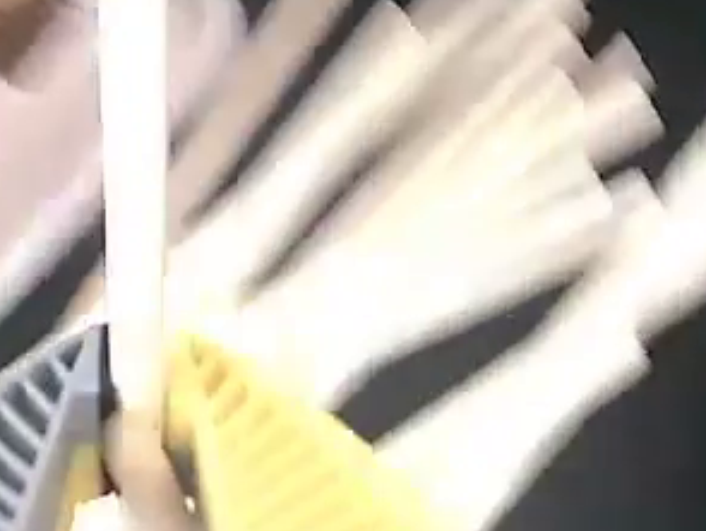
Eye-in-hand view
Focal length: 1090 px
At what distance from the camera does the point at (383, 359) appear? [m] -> 0.245 metres.
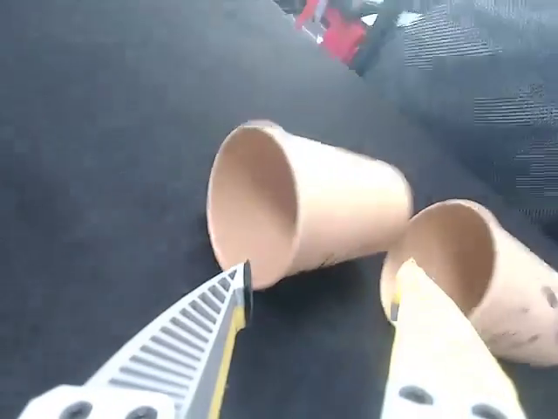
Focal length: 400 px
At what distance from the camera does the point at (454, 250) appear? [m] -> 0.216 metres.
